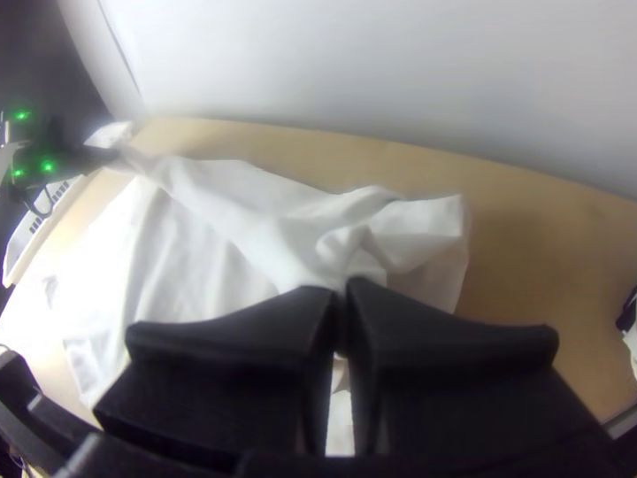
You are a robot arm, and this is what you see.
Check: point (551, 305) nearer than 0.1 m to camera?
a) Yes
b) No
b
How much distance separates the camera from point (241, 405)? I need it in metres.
0.04 m.
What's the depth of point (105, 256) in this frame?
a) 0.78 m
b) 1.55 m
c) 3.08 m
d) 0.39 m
d
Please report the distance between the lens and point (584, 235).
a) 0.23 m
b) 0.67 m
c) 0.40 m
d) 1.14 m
a
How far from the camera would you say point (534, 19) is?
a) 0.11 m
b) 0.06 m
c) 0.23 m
c
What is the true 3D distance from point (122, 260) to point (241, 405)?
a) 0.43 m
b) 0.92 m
a
